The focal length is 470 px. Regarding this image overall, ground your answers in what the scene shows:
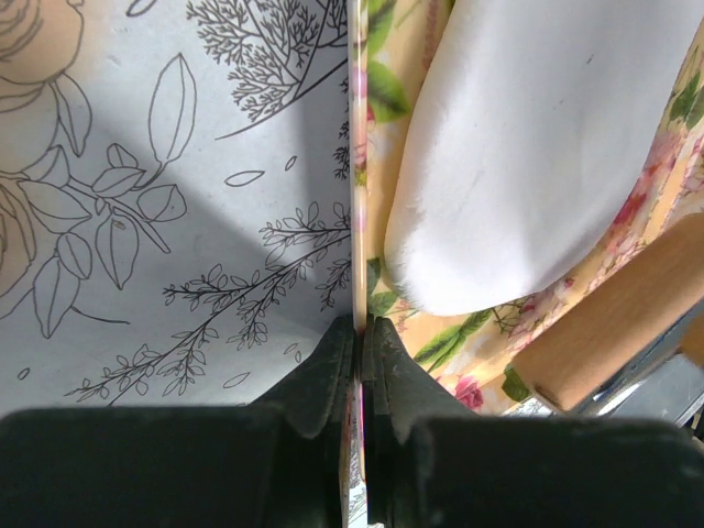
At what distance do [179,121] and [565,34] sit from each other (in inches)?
3.69

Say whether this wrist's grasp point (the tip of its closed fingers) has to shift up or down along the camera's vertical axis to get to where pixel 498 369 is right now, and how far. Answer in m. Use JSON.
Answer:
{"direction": "down", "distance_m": 0.030}

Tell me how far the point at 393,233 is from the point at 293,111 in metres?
0.041

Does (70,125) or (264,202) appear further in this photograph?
(264,202)

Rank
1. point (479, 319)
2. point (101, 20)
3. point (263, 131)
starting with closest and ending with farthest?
point (101, 20) → point (263, 131) → point (479, 319)

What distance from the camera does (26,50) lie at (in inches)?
2.94

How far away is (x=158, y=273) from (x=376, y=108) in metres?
0.062

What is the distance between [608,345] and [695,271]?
0.047 meters

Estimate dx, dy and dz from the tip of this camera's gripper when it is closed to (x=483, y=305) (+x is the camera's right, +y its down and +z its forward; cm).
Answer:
(4.3, -0.6, 1.6)

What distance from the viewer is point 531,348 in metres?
0.195

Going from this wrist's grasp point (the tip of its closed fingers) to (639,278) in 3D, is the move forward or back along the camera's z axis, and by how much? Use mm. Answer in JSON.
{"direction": "forward", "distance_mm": 40}

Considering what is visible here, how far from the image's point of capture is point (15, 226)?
0.087 m

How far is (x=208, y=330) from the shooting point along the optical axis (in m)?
0.123

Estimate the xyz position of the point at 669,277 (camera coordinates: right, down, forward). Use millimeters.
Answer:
(128, 6, 185)

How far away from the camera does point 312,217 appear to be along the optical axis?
4.79 inches

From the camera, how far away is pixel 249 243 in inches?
4.55

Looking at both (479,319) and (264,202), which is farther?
(479,319)

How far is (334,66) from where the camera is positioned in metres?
0.103

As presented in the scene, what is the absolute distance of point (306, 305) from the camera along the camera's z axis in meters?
0.137

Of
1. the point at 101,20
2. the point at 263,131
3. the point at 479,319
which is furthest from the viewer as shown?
the point at 479,319

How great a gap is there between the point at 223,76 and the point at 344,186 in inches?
1.62

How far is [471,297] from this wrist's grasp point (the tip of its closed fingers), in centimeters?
3.9

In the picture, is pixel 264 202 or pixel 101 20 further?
pixel 264 202

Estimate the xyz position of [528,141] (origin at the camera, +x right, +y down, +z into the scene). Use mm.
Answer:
(49, -34, 130)

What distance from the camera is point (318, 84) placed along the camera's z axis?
0.339 ft

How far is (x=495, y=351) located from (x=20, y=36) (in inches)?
7.64

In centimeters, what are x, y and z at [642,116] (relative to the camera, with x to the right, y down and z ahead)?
(10.1, -5.1, 15.9)
